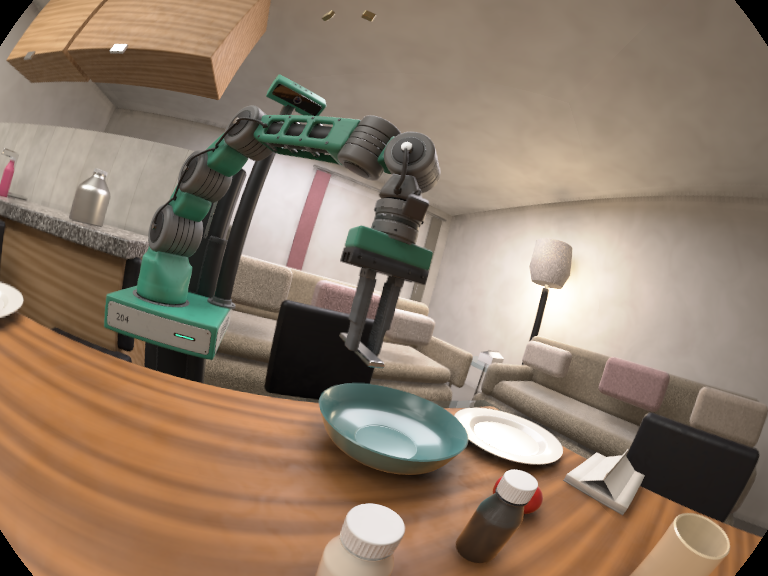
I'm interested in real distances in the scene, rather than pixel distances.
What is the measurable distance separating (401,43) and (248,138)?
1674 mm

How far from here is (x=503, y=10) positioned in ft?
2.708

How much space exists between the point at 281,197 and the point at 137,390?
3.818 m

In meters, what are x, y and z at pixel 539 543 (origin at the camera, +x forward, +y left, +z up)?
(0.171, -0.172, -0.282)

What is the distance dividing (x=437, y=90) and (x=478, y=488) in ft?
7.783

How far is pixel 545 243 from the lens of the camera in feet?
8.154

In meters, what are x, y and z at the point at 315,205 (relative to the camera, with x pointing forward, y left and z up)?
(3.764, 0.994, 1.197)

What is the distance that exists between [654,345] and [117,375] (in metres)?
3.098

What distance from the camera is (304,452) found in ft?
0.955

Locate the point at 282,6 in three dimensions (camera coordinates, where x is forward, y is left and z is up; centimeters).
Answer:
(102.9, 67.6, 187.4)

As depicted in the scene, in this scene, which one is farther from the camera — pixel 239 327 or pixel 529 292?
pixel 529 292

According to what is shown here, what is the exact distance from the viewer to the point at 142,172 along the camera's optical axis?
1.015m

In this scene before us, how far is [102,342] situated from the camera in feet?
2.103

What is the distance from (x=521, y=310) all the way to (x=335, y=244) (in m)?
2.764

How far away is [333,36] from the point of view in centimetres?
133.7

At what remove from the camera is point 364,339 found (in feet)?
3.526

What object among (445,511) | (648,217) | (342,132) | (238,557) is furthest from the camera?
(648,217)

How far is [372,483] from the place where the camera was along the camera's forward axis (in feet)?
0.872

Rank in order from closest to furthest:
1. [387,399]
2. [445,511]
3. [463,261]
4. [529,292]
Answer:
[445,511] < [387,399] < [529,292] < [463,261]

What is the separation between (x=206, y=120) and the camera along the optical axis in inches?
110.63

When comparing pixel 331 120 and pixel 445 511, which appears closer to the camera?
pixel 445 511

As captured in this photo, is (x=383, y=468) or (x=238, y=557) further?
(x=383, y=468)

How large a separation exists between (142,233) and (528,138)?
116.02 inches
